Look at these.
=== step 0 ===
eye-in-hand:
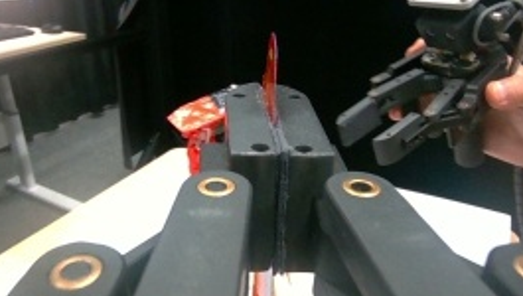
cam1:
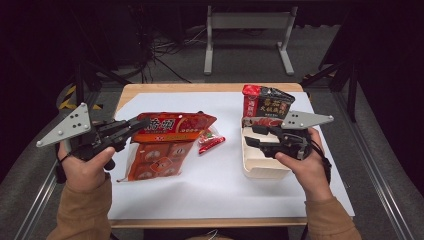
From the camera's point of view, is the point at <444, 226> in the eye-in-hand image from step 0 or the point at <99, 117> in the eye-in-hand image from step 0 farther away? the point at <99, 117> in the eye-in-hand image from step 0
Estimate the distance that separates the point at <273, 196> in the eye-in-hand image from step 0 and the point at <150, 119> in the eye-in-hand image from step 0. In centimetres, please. 172 cm
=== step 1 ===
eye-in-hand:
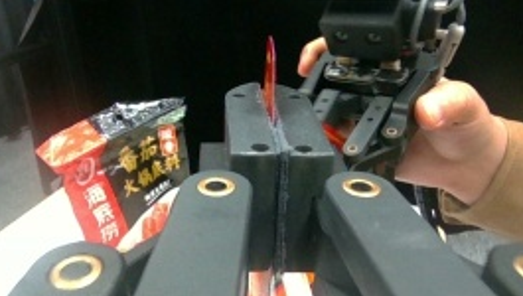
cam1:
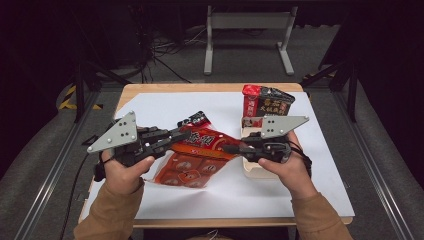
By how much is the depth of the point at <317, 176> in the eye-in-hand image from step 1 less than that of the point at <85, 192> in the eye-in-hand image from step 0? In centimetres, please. 182 cm
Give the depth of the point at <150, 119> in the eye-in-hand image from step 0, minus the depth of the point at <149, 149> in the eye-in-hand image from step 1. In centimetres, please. 131 cm
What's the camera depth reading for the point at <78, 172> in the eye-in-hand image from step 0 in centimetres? 208 cm
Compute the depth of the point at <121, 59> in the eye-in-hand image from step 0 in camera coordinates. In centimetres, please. 156 cm
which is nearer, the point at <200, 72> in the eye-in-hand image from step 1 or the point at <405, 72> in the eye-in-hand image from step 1 the point at <405, 72> in the eye-in-hand image from step 1
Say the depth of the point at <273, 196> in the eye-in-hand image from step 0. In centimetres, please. 9 cm
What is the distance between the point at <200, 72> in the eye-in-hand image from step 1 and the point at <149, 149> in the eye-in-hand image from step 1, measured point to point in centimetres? 101 cm
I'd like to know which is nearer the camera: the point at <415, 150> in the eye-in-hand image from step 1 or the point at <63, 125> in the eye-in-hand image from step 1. the point at <415, 150> in the eye-in-hand image from step 1
